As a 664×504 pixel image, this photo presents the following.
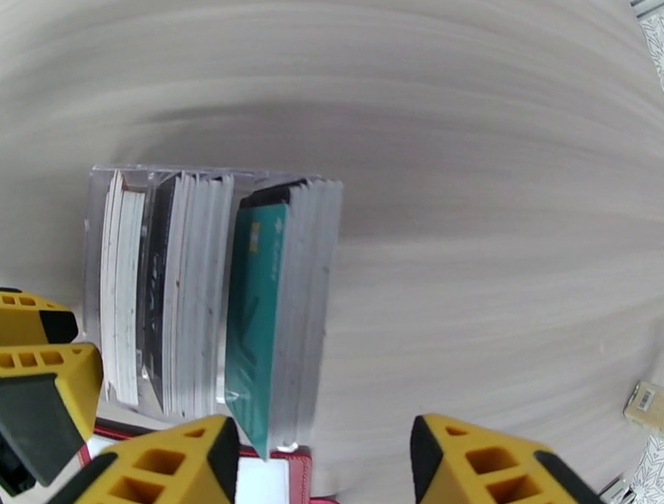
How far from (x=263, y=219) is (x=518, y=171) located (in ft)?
0.553

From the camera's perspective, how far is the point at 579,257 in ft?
0.694

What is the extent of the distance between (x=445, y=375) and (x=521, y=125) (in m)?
0.166

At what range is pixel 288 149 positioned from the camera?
0.589 feet

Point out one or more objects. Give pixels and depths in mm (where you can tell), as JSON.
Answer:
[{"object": "small beige tag", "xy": [647, 406]}, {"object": "teal card", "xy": [256, 326], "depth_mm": 111}]

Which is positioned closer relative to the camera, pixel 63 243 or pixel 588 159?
pixel 63 243

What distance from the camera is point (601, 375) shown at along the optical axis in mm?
222

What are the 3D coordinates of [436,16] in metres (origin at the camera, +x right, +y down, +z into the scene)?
(0.068, -0.155, 0.190)

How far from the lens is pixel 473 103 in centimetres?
19.5

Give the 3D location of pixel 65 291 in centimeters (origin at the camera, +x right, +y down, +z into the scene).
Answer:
(-15.3, 2.2, 16.2)

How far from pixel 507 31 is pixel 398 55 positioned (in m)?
0.100

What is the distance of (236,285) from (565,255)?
21.2cm

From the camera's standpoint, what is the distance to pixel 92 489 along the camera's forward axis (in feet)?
0.148

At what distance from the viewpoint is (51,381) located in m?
0.087

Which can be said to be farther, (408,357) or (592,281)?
(592,281)

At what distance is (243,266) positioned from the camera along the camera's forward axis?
12.3 cm

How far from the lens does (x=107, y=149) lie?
16.4cm

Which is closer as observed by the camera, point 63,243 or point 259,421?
point 259,421
